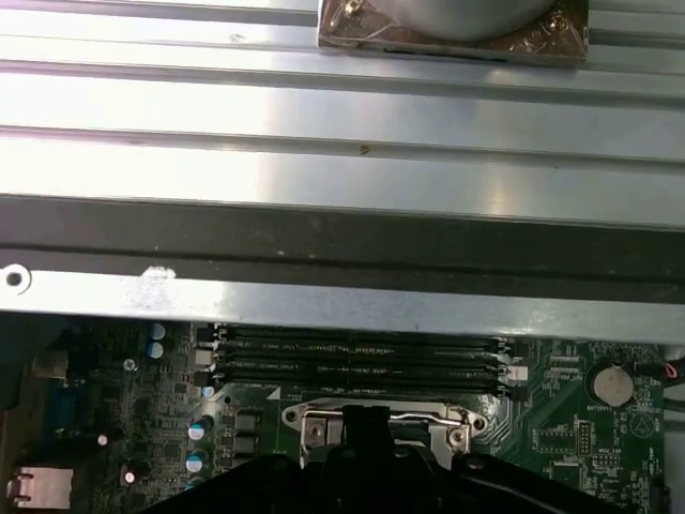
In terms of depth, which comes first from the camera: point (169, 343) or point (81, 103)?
I'd say point (169, 343).
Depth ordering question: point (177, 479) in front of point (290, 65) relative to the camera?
Yes.
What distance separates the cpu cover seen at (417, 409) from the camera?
Somewhere near 0.210 m.
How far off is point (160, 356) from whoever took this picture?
It's about 0.204 m away.
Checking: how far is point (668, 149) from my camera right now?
Somewhere near 0.250 m.
